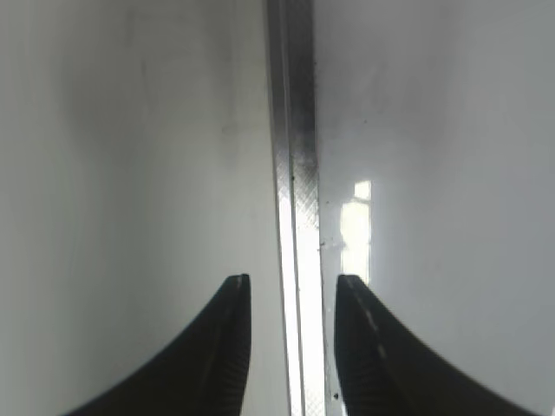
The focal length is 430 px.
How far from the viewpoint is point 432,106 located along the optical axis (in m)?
0.179

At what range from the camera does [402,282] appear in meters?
0.202

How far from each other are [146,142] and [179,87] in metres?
0.029

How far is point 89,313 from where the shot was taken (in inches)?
8.54

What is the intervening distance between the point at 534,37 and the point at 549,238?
0.288ft

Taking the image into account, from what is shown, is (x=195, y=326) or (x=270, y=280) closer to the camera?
(x=195, y=326)

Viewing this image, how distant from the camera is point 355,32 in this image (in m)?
0.172

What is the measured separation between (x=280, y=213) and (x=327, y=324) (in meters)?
0.061

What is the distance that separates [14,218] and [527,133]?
234mm

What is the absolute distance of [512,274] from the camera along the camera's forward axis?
0.655 ft

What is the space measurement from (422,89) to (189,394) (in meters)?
0.153

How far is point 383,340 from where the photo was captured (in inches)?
3.27

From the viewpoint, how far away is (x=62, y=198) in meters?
0.200

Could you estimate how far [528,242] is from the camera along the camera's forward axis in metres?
0.195

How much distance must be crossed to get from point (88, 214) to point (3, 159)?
4.4 centimetres

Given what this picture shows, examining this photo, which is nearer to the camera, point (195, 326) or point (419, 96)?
point (195, 326)

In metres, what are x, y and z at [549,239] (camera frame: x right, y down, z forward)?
(0.122, 0.021, 0.194)

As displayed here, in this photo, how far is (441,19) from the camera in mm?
170

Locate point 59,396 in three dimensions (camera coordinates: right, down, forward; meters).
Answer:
(-0.118, 0.110, 0.233)

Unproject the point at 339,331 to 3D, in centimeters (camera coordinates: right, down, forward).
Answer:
(1.6, 3.5, 11.0)

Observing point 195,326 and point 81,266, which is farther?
point 81,266
